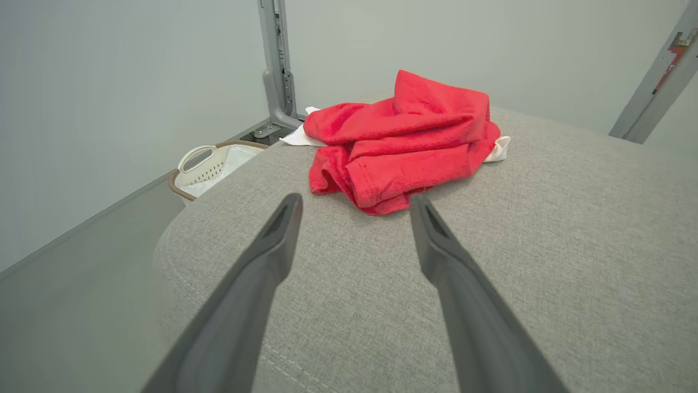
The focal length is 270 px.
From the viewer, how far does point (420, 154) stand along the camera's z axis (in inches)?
9.77

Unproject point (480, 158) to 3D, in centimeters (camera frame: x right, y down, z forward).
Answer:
(13.9, -3.2, 28.0)

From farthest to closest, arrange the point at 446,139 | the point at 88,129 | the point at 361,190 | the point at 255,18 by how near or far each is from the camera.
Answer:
the point at 255,18 → the point at 88,129 → the point at 446,139 → the point at 361,190

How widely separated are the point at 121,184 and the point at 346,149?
25.31 inches

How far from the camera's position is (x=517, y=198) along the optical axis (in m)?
0.252

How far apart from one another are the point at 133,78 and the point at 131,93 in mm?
32

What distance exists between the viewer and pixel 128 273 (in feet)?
2.049

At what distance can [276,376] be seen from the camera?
0.171 meters

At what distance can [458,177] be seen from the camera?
0.249 m

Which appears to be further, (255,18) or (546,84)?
(255,18)

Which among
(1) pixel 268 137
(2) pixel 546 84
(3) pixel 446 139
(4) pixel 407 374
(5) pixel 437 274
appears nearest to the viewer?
(5) pixel 437 274

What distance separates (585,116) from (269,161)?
73.8 cm

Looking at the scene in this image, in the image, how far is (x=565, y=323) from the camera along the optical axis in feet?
0.562

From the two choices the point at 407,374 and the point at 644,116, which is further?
the point at 644,116

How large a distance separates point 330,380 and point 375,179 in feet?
0.474

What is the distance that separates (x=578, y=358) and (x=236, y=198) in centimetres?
29.0

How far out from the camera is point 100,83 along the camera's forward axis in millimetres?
522

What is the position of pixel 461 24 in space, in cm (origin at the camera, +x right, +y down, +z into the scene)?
(27.4, -40.2, 63.7)

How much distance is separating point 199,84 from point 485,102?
720mm

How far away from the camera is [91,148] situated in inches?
21.52

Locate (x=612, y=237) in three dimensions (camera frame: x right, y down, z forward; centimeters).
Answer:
(22.4, 4.1, 21.8)

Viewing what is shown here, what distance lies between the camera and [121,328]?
0.525m

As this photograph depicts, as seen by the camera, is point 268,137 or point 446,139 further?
point 268,137
